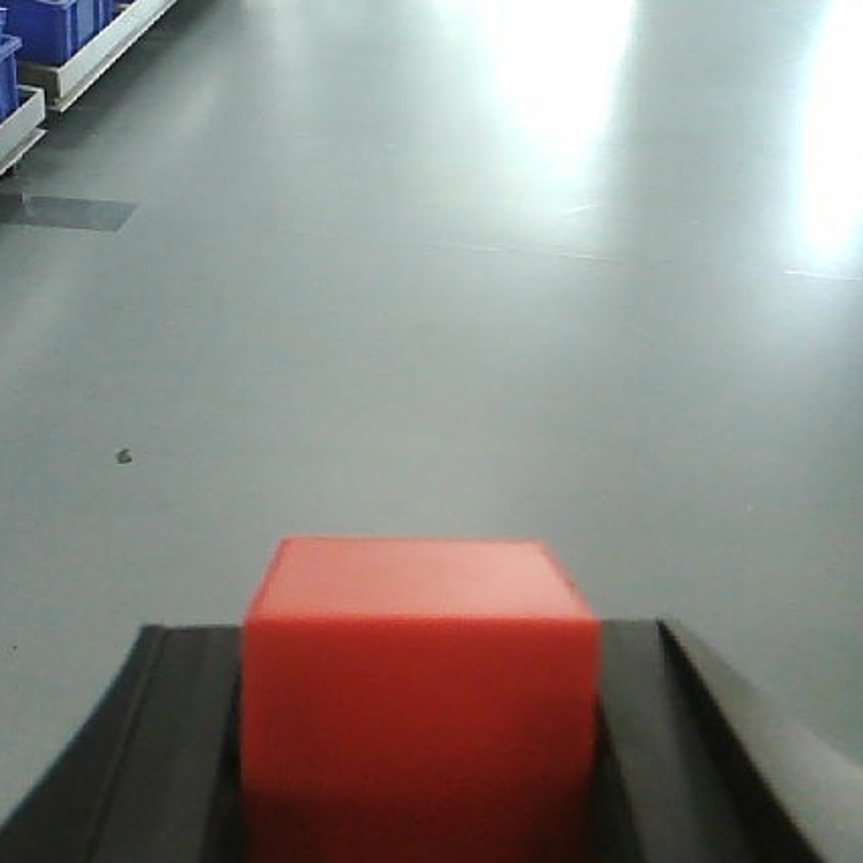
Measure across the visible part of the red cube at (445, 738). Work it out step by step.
Real span ≈ 3.4 cm
Edges: (242, 738), (594, 738)
Apparent span = 594 − 242 = 352 px
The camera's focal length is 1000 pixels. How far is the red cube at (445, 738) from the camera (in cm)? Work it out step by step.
Depth = focal length × real span ÷ apparent span = 1000 × 3.4 ÷ 352 = 9.7 cm
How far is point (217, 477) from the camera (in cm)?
162.5
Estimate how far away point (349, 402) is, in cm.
176.5
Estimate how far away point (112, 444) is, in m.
1.692
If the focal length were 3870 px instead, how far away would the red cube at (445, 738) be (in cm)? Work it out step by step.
Depth = focal length × real span ÷ apparent span = 3870 × 3.4 ÷ 352 = 37.4 cm
